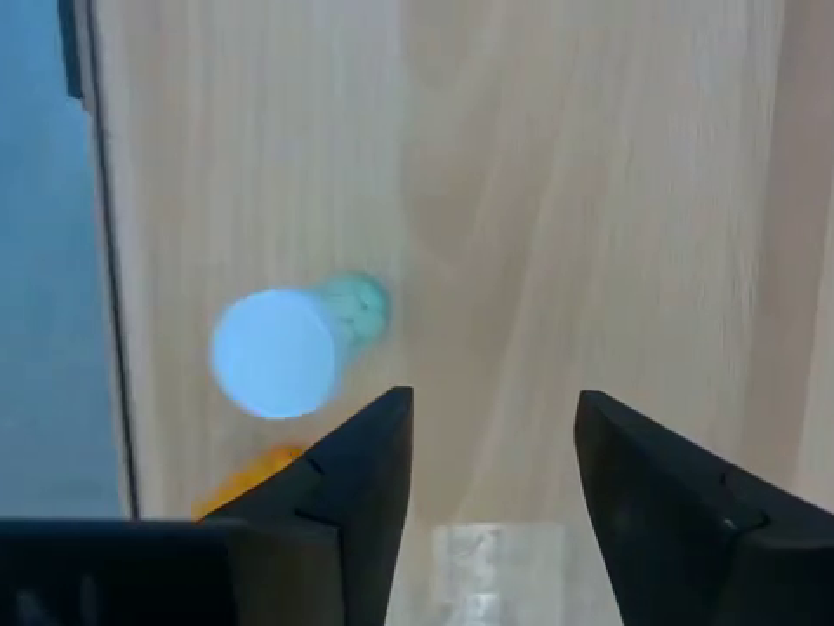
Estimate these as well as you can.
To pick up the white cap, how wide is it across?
2.8cm
